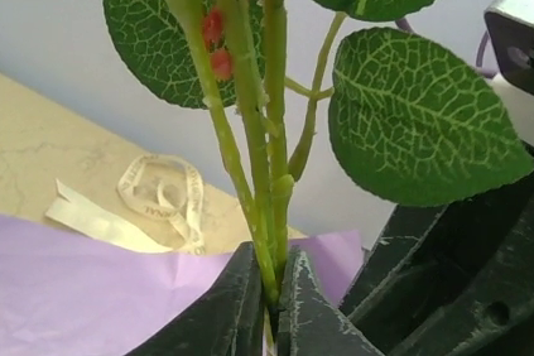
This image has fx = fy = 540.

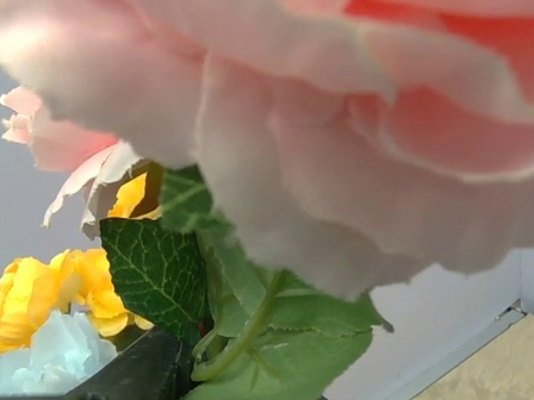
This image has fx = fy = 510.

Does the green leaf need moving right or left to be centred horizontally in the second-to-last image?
left
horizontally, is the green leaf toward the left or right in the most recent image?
left
